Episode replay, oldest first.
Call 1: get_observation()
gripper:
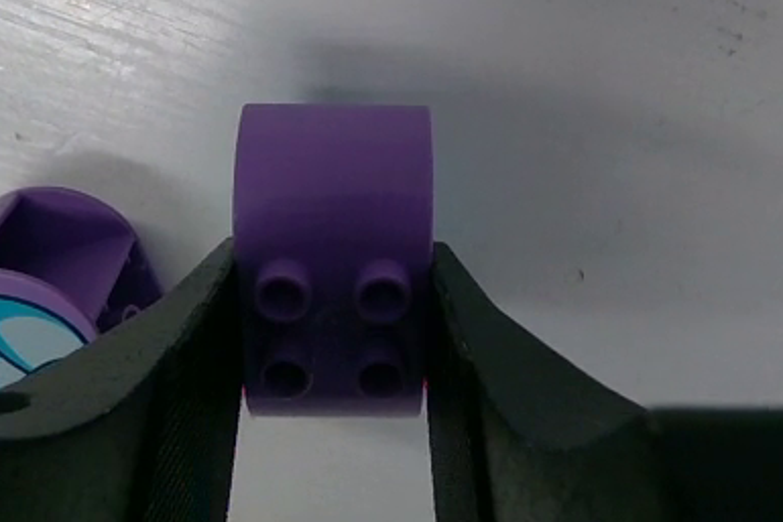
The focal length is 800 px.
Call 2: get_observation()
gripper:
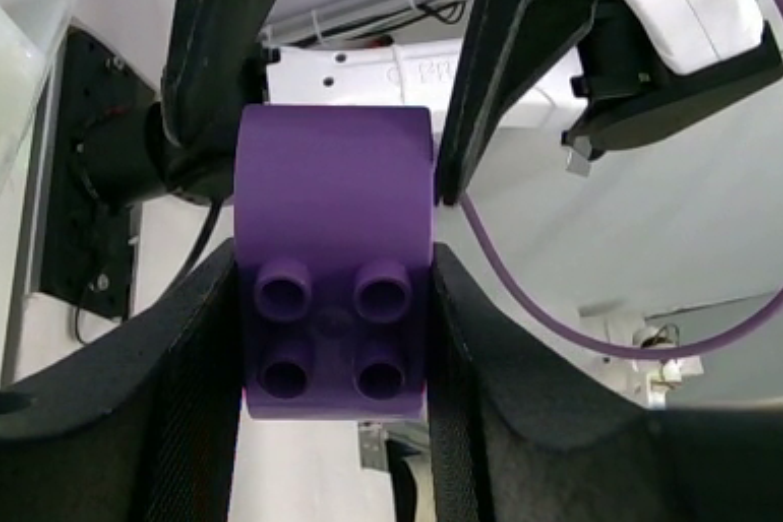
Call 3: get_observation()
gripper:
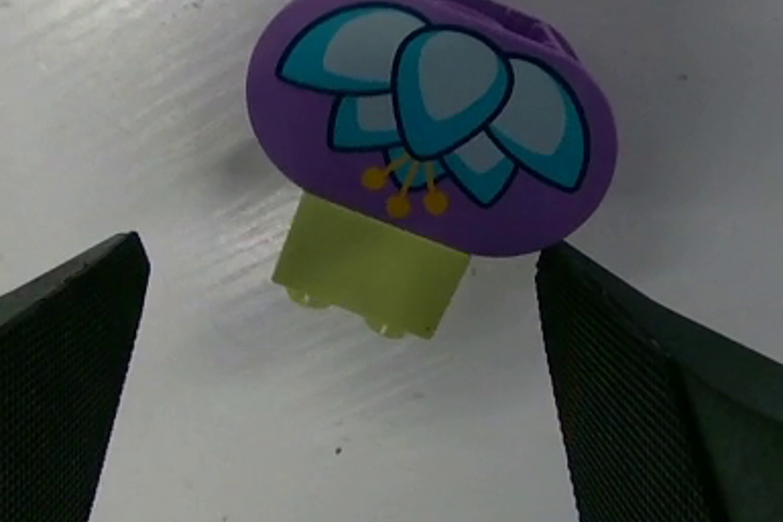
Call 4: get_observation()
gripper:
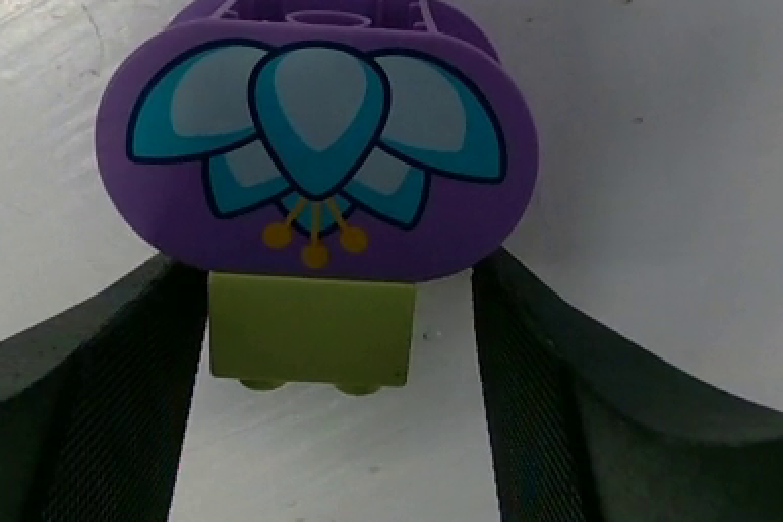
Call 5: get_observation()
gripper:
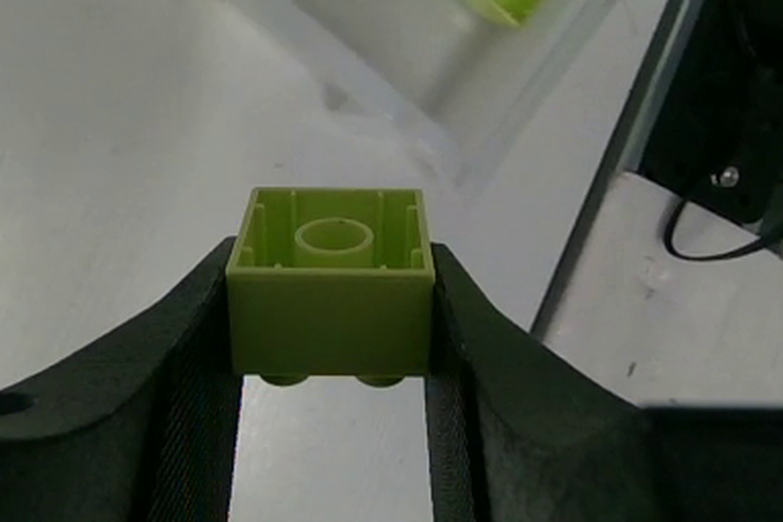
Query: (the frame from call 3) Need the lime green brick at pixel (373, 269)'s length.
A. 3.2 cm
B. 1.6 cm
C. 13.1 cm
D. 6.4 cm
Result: A
